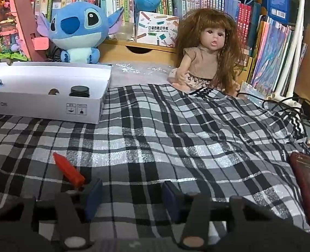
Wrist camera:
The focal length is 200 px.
what depth is the spot at pixel (159,250) at
[a] 11.5 centimetres [b] 5.1 centimetres [c] 3.4 centimetres [d] 7.7 centimetres
[b]
What's the z-distance of the spot at pixel (291,29) from the camera?
[a] 98.3 centimetres [b] 32.7 centimetres [c] 18.8 centimetres [d] 56.7 centimetres
[d]
Looking at this photo, what's the depth of the spot at pixel (224,59)?
[a] 22.7 centimetres [b] 48.5 centimetres
[b]
How far does the camera sit from the spot at pixel (277,96)?
[a] 199.7 centimetres [b] 58.2 centimetres [c] 369.9 centimetres [d] 107.8 centimetres
[b]
What's the depth to the spot at pixel (146,57)?
[a] 56.2 centimetres [b] 27.0 centimetres
[a]
How much distance separates the camera from the spot at pixel (220,83)?
[a] 140.4 centimetres [b] 84.3 centimetres [c] 50.6 centimetres
[c]
What distance separates the spot at pixel (176,231) from the camera?
[a] 22.2 centimetres [b] 13.7 centimetres
[b]
